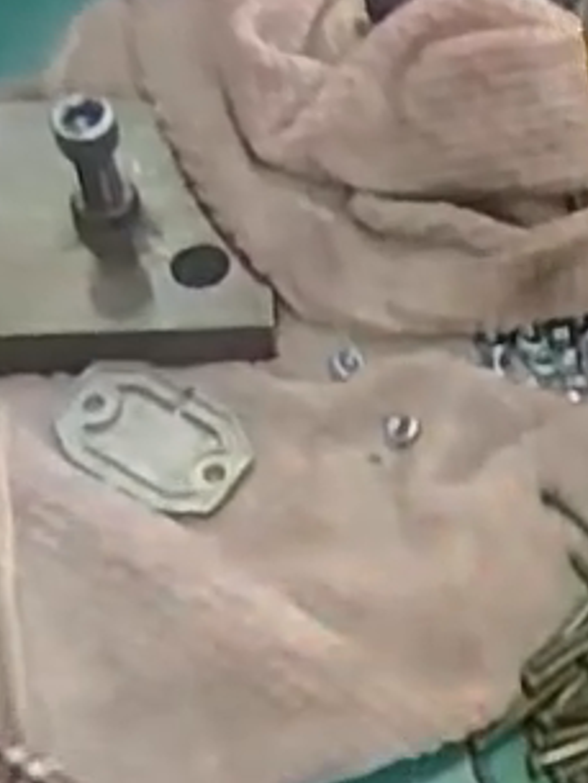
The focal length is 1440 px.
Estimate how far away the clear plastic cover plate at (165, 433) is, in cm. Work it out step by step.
Opposite edges: (72, 392), (240, 485)
Physical size ≈ 5.5 cm
Apparent size = √((240 − 72)² + (485 − 392)²) = 192 px
Distance = focal length × physical size ÷ apparent size = 1440 × 5.5 ÷ 192 = 41.2 cm
